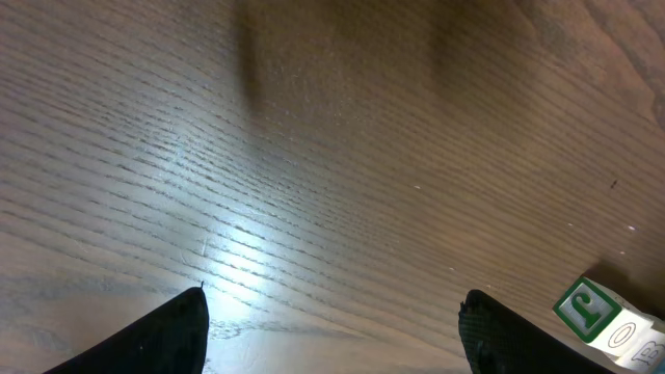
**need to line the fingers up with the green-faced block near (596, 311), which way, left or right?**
right

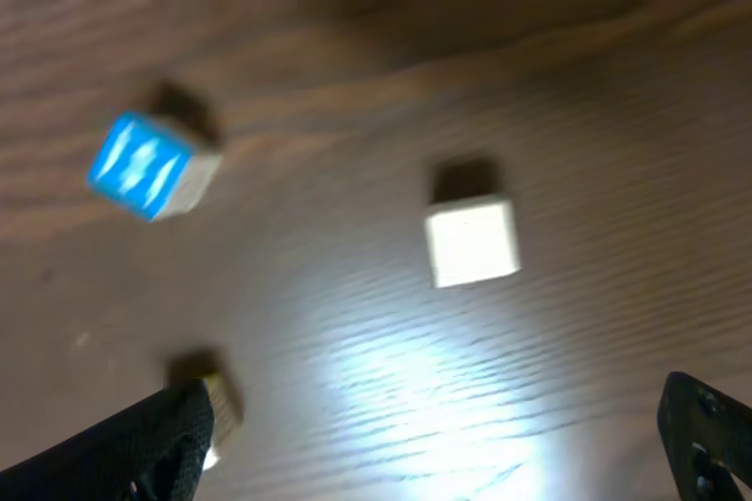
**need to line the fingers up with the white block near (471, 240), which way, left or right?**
right

